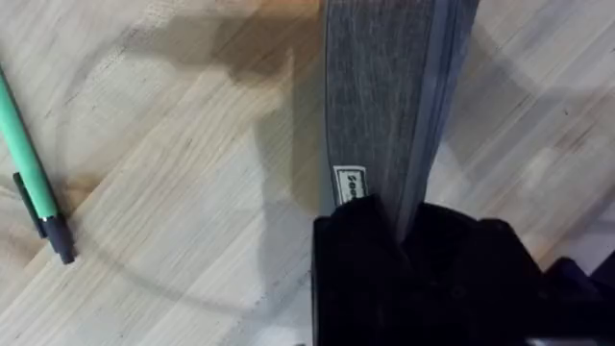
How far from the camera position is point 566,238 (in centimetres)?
30.4

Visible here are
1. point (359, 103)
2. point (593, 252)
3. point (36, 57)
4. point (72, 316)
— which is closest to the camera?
point (359, 103)

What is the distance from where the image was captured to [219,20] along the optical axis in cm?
21.7

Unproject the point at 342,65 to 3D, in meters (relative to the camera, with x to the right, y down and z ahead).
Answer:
(0.021, -0.061, 0.192)

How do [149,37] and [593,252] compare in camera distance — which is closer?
[149,37]

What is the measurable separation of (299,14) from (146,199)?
0.157m

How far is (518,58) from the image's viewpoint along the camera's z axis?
0.257 meters

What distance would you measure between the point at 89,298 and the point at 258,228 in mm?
124

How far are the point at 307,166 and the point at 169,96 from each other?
10.1cm

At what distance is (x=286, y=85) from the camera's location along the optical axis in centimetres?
23.2

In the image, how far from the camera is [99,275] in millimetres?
239

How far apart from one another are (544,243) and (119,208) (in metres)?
0.337

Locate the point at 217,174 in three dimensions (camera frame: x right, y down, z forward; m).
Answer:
(-0.059, -0.001, 0.238)

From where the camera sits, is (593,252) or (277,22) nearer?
(277,22)

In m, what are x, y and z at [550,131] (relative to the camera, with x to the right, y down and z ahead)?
(0.194, -0.036, 0.276)

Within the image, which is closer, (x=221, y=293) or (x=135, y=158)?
(x=135, y=158)

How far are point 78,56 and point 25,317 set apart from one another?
0.178 m

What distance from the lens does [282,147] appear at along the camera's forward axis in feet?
0.791

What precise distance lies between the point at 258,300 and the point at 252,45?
0.181 m

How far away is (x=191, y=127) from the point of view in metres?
0.228

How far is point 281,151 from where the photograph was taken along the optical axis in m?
0.242

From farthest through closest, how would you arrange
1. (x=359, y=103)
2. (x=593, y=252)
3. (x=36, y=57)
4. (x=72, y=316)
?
(x=593, y=252) > (x=72, y=316) > (x=36, y=57) > (x=359, y=103)

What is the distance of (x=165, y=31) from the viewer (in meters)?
0.213
